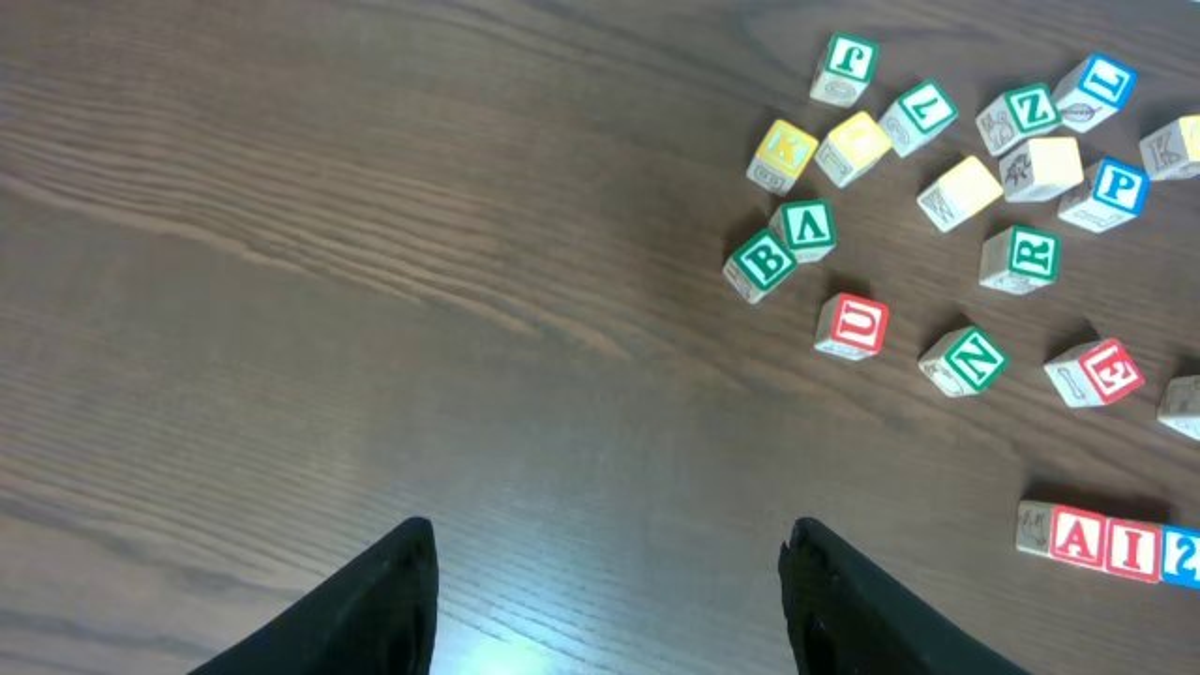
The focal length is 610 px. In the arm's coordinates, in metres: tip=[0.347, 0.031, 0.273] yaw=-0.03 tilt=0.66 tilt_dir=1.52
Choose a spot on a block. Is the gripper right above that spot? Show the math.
Block: at (964, 190)
Spot straight below the gripper: (596, 486)
Error right in the image ≈ 0.225 m
Error up in the image ≈ 0.180 m
Image right, in the arm's axes = (cos(yaw), sin(yaw)) = (cos(-0.03), sin(-0.03)) = (1.000, -0.030)
Image up, in the arm's axes = (-sin(yaw), cos(yaw)) = (0.030, 1.000)
Move = error right × image right + error up × image up = 0.225 × (1.000, -0.030) + 0.180 × (0.030, 1.000) = (0.230, 0.173) m
New position = tip + move = (0.347, 0.031) + (0.230, 0.173) = (0.577, 0.204) m
Distance to move = √(0.230² + 0.173²) = 0.288 m
Lined up (within 0.02 m)? 0.288 ≥ 0.02, so no
